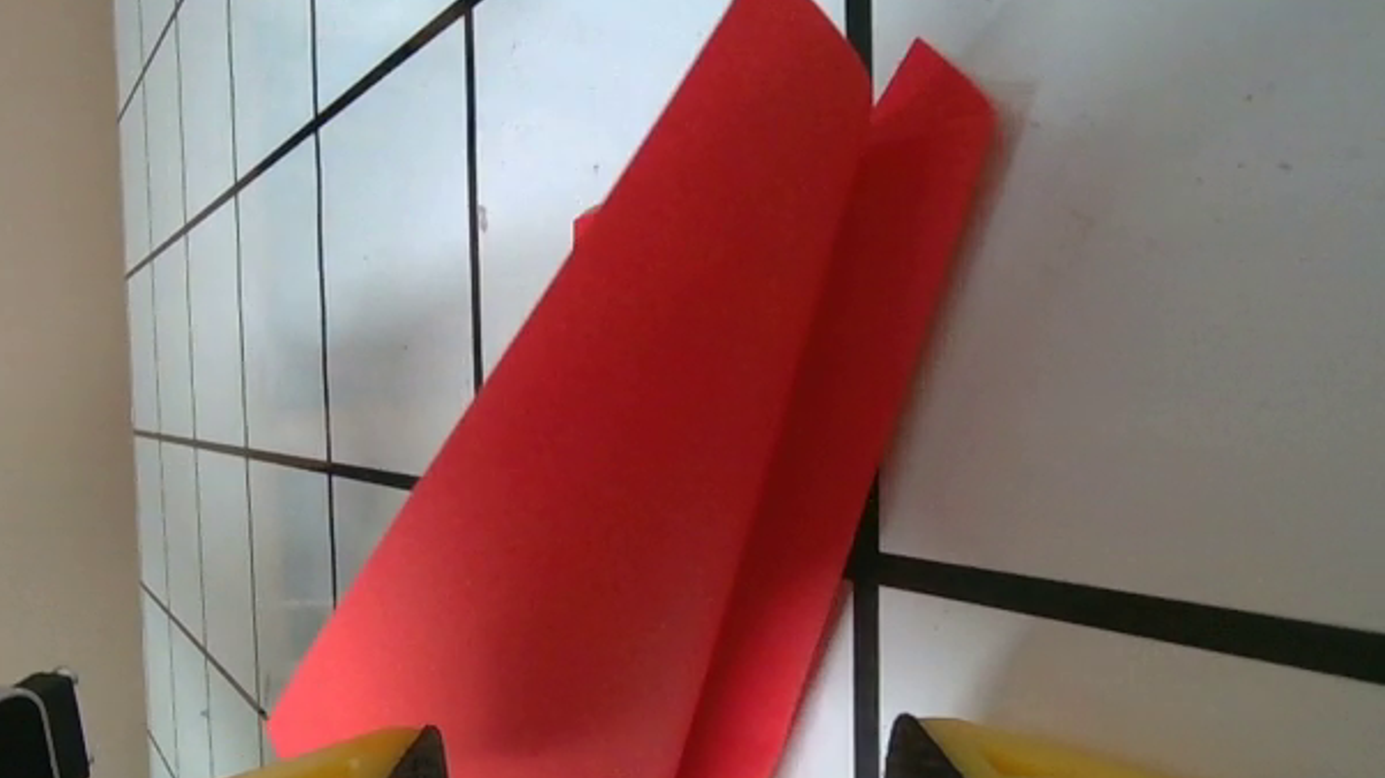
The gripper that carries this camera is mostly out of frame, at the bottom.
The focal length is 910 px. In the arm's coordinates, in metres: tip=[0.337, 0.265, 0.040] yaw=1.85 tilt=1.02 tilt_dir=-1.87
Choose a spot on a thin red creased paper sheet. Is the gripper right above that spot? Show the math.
Thin red creased paper sheet: at (599, 588)
Going straight down, the gripper lands at: (856, 718)
Error right in the image ≈ -0.016 m
Error up in the image ≈ 0.018 m
Image right, in the arm's axes = (cos(yaw), sin(yaw)) = (cos(1.85), sin(1.85)) = (-0.276, 0.961)
Image up, in the arm's axes = (-sin(yaw), cos(yaw)) = (-0.961, -0.276)
Move = error right · image right + error up · image up = -0.016 · (-0.276, 0.961) + 0.018 · (-0.961, -0.276) = (-0.013, -0.020) m
Target = tip + move = (0.337, 0.265) + (-0.013, -0.020) = (0.324, 0.245) m
Length of the move = √((-0.013)² + (-0.020)²) = 0.024 m
Lined up (within 0.02 m)? 0.024 ≥ 0.02, so no
